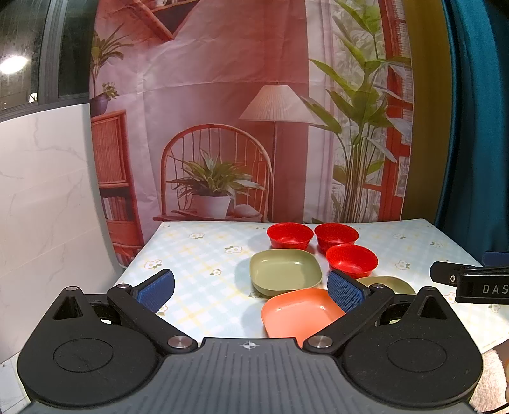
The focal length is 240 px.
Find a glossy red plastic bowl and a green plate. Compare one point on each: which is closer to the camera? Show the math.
Glossy red plastic bowl: pixel (340, 231), depth ≈ 60.7 cm
Green plate: pixel (276, 270), depth ≈ 50.5 cm
Compare the depths: 50.5 < 60.7
Answer: green plate
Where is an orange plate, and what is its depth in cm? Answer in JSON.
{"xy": [297, 314], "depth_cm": 38.2}
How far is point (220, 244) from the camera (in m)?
0.63
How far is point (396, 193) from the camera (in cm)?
74.3
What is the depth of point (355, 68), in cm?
60.7
